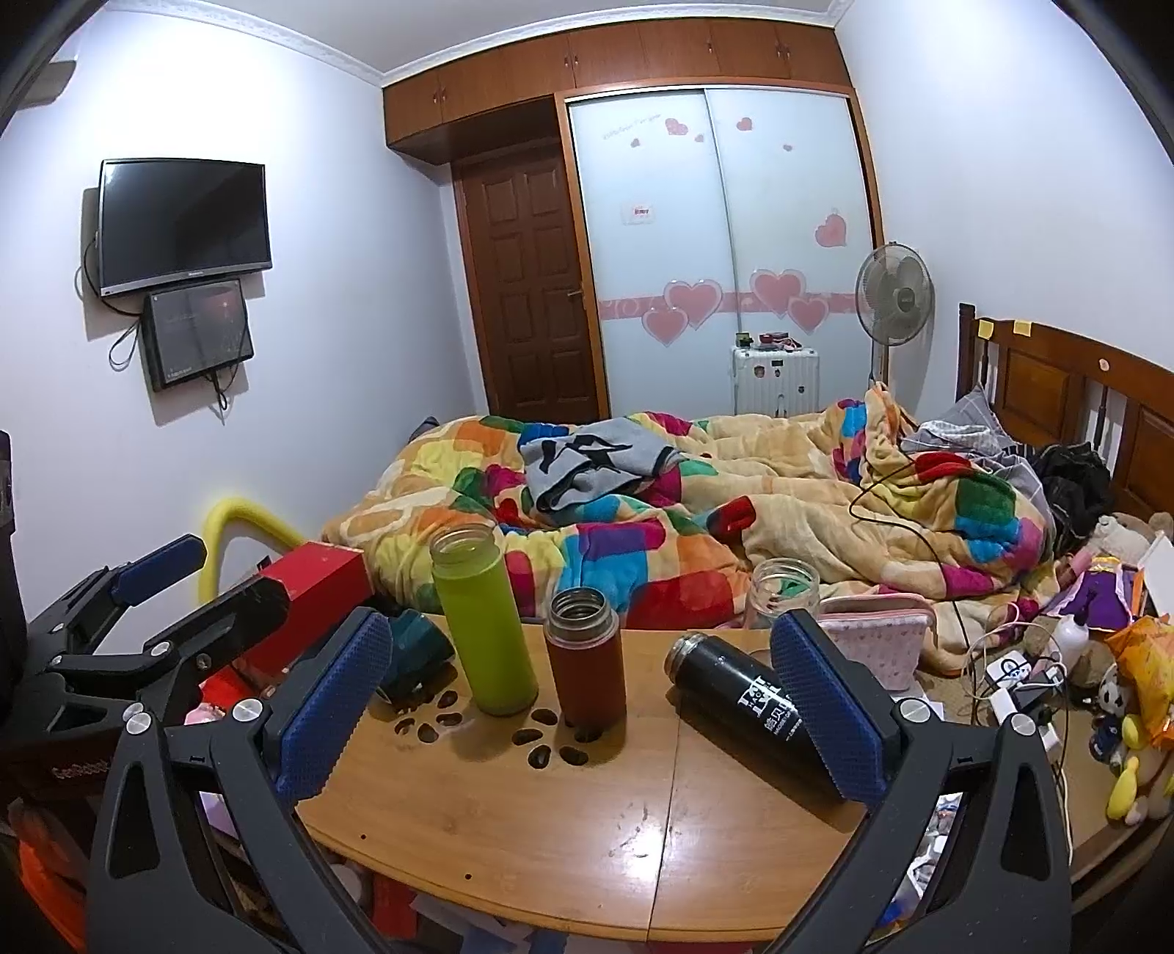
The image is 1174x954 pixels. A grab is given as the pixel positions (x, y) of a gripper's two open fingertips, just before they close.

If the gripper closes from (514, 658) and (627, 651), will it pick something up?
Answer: No

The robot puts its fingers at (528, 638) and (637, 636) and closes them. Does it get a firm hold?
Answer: Yes

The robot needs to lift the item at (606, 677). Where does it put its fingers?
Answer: [[532, 643], [632, 628]]

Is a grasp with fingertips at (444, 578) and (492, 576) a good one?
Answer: No

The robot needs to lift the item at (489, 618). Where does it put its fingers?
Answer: [[422, 586], [517, 561]]

